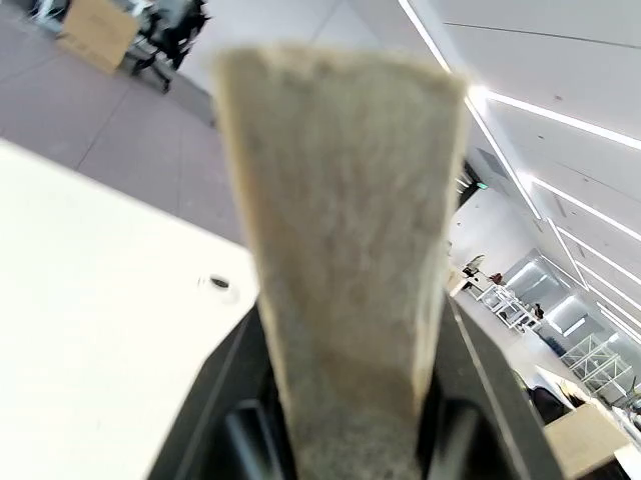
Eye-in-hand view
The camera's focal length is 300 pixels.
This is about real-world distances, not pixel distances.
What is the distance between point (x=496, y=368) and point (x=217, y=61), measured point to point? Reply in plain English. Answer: That's roughly 2.7 in.
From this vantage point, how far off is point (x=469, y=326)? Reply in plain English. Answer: Point (x=469, y=326) sits about 2.6 in away.
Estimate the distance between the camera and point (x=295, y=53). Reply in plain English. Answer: Roughly 1.6 in from the viewpoint.
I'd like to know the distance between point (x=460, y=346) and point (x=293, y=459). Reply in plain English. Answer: About 1.6 in apart.
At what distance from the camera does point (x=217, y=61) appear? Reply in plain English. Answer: Depth: 1.7 in.
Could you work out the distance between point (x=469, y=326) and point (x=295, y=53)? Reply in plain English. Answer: I'd say 2.4 in.
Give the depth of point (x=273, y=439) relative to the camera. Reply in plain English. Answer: Depth: 2.2 in.
